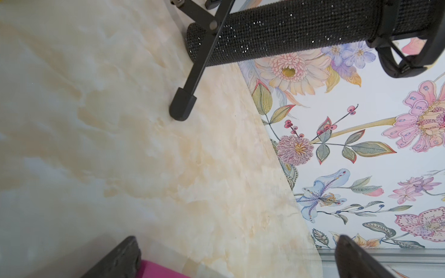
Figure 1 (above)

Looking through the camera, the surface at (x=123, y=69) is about 12.7 cm away.
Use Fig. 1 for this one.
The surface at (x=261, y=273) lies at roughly 24.0 cm from the camera.
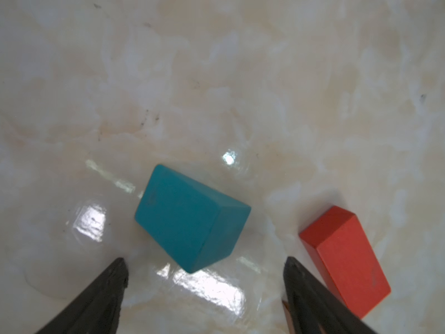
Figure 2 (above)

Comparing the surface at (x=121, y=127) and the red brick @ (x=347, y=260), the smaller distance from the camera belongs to the surface at (x=121, y=127).
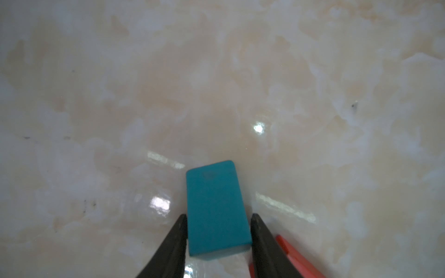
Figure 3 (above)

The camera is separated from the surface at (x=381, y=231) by 10.4 cm.
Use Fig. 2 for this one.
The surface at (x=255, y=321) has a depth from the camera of 11.8 cm.
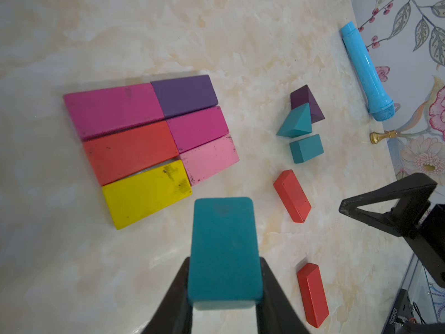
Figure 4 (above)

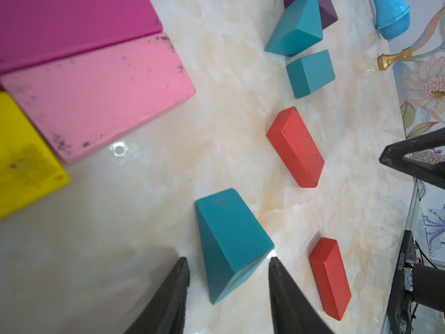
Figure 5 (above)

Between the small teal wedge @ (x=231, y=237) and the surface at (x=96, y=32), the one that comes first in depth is the surface at (x=96, y=32).
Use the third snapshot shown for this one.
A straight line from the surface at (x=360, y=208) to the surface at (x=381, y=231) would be 2.3 cm long.
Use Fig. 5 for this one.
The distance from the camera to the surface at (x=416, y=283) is 31.9 cm.
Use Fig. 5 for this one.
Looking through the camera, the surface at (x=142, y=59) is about 7.9 cm away.
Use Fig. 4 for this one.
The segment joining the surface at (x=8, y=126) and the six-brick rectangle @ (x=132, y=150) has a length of 6.9 cm.
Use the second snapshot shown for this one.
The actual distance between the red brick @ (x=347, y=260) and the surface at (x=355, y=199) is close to 3.7 cm.
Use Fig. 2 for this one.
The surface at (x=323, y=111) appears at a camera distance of 11.3 cm.
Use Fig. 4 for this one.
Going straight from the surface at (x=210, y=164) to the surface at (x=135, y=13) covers 14.4 cm.
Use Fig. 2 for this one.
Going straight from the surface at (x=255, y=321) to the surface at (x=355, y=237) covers 7.4 cm.
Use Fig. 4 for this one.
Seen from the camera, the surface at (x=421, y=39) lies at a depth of 46.3 cm.
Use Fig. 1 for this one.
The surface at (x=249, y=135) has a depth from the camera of 29.1 cm.
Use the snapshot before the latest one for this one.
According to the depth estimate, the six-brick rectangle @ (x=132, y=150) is 13.9 cm from the camera.
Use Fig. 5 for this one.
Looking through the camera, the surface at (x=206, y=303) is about 10.6 cm away.
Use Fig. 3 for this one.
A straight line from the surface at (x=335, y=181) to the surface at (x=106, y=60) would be 15.3 cm long.
